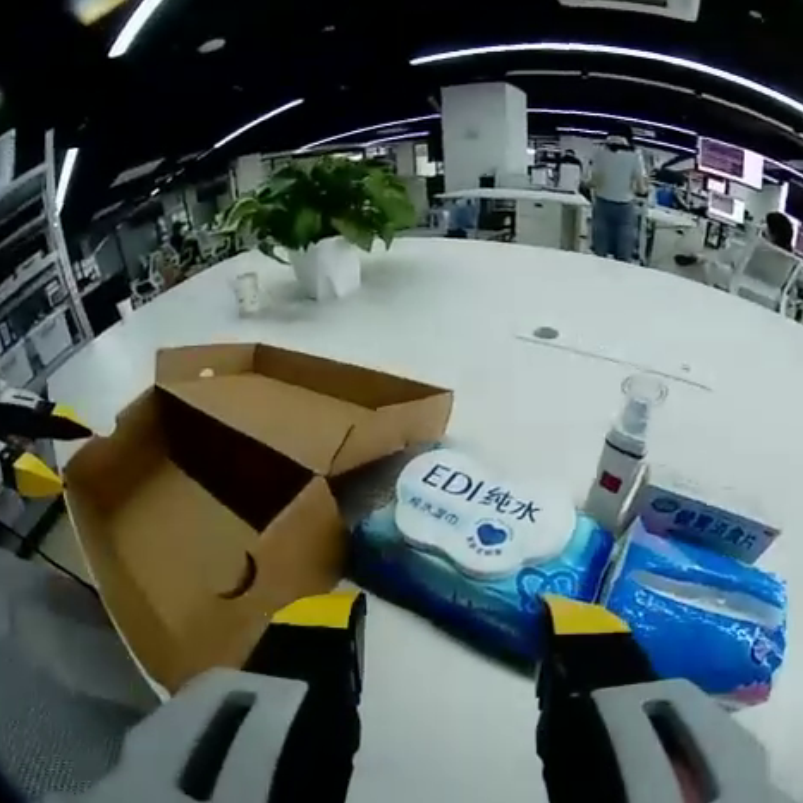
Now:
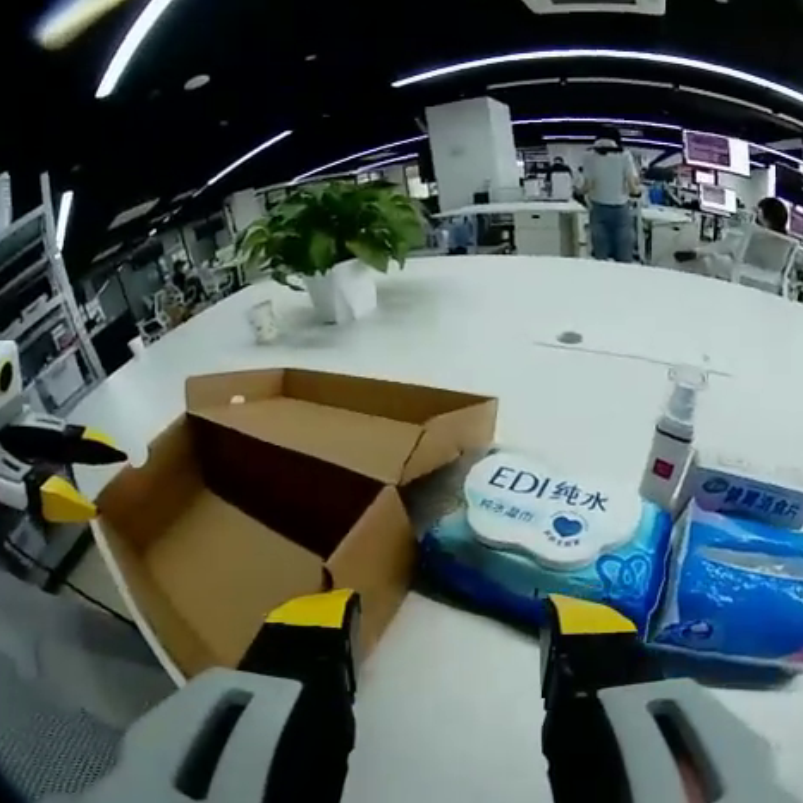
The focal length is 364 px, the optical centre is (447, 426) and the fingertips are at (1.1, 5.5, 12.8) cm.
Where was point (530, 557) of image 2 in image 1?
[450, 562]
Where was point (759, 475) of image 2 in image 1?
[712, 500]
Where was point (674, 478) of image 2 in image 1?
[622, 494]
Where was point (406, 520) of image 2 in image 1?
[336, 510]
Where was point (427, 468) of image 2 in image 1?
[363, 459]
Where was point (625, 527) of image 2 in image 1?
[554, 541]
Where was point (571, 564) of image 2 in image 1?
[490, 574]
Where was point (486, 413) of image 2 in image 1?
[439, 406]
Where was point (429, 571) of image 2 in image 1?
[358, 563]
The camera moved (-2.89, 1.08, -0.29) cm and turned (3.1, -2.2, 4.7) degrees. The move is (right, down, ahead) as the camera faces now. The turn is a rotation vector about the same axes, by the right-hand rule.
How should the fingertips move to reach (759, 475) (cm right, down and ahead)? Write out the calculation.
In image 1: (712, 500)
Lens distortion: too large to triangulate
Estimated depth ≈ 18.1 cm
Right of the camera ≈ 21.5 cm
Down from the camera ≈ 3.4 cm
From the fingertips = (right, down, depth) - fingertips = (21.5, 3.4, 18.1) - (1.1, 5.5, 12.8) = (20.4, -2.1, 5.3) cm
Between the fingers? no
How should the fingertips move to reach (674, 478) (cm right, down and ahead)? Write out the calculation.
In image 1: (622, 494)
Lens distortion: too large to triangulate
Estimated depth ≈ 21.5 cm
Right of the camera ≈ 15.7 cm
Down from the camera ≈ 3.6 cm
From the fingertips = (right, down, depth) - fingertips = (15.7, 3.6, 21.5) - (1.1, 5.5, 12.8) = (14.6, -1.9, 8.7) cm
Between the fingers? no
